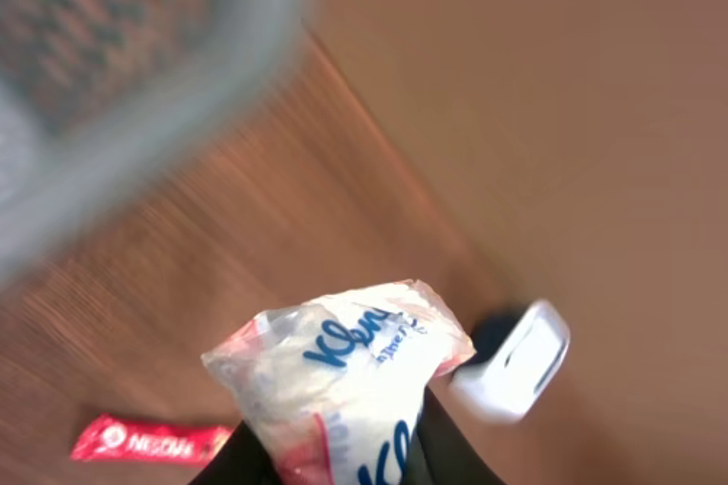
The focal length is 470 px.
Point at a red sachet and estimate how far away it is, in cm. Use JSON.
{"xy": [116, 440], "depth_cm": 33.7}
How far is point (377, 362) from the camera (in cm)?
7.3
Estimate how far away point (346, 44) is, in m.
0.504
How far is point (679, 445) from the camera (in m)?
0.703
